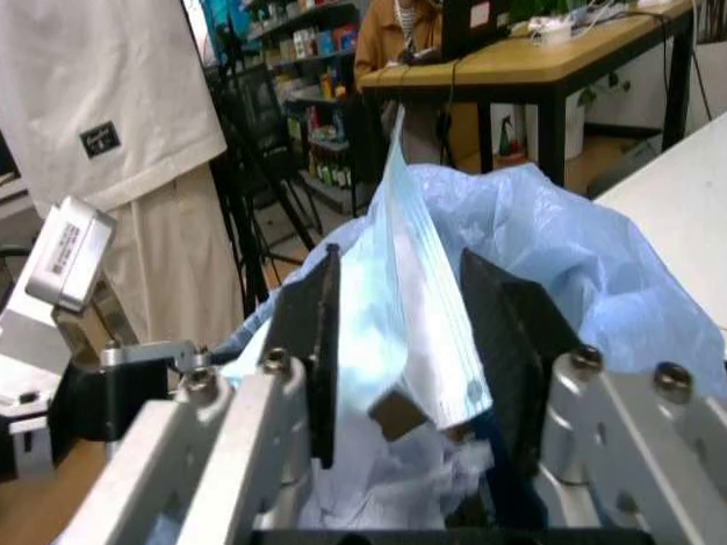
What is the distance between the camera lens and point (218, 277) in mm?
768

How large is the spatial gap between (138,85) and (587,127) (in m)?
2.74

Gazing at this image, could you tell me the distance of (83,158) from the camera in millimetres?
622

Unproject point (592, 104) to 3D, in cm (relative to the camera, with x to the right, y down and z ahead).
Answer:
(150.2, -82.5, 244.9)

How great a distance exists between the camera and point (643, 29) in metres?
1.05

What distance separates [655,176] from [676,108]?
126.7 centimetres

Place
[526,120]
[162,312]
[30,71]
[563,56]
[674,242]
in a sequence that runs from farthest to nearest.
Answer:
[526,120] > [563,56] > [162,312] > [30,71] > [674,242]

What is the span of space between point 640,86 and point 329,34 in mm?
1884

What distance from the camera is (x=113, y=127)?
62.7 centimetres

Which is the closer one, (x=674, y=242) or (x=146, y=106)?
(x=674, y=242)

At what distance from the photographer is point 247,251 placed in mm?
892

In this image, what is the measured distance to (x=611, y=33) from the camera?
3.405 ft

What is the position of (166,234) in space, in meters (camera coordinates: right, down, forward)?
(-0.364, -0.053, 0.691)

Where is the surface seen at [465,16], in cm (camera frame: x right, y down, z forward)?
(36.5, -68.6, 134.8)

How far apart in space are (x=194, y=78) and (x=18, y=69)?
252mm

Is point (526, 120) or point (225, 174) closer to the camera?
point (225, 174)

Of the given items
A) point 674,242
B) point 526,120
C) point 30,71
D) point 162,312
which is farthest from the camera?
point 526,120

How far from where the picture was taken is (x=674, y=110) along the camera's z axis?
1.28m

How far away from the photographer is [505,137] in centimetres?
259.3

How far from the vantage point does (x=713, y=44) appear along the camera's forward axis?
63.12 inches

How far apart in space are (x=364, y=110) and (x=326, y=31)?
0.90 m

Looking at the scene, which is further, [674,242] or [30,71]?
[30,71]

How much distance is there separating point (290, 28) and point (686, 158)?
293.4cm
